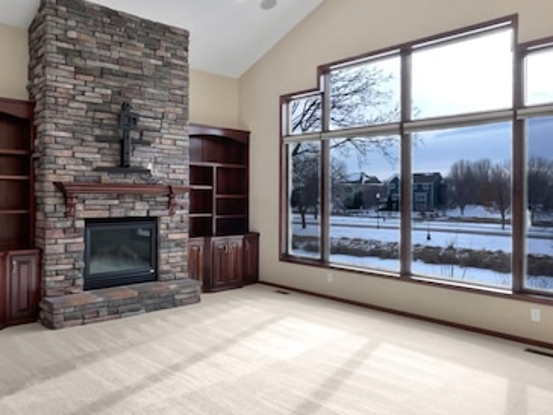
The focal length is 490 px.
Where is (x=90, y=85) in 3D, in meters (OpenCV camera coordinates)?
(-2.23, -1.43, 5.82)

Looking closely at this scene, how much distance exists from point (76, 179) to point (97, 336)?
194 cm

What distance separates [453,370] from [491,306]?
143 cm

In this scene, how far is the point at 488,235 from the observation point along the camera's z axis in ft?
17.7

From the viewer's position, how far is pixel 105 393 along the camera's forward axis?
11.1ft

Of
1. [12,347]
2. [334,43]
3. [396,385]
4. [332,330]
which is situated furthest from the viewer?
[334,43]

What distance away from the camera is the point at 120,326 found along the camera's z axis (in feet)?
17.1

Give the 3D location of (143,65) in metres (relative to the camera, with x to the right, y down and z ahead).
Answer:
(-1.74, -1.80, 6.38)

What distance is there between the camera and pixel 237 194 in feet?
27.2

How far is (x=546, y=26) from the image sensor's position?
4929 millimetres

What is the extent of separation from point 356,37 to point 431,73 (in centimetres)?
120

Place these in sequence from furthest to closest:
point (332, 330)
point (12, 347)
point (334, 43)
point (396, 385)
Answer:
point (334, 43)
point (332, 330)
point (12, 347)
point (396, 385)

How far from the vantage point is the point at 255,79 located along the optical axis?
812cm

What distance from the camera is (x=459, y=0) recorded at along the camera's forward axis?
560 cm

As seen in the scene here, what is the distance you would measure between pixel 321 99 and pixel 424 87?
1.61m

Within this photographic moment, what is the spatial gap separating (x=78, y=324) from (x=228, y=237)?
9.54 feet

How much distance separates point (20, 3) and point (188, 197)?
3.06 m

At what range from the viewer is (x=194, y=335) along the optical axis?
4.92 meters

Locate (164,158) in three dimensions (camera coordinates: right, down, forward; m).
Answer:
(-1.53, -0.65, 6.58)

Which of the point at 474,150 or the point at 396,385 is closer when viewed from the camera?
the point at 396,385

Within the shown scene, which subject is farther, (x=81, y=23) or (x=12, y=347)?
(x=81, y=23)

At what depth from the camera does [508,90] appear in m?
5.25
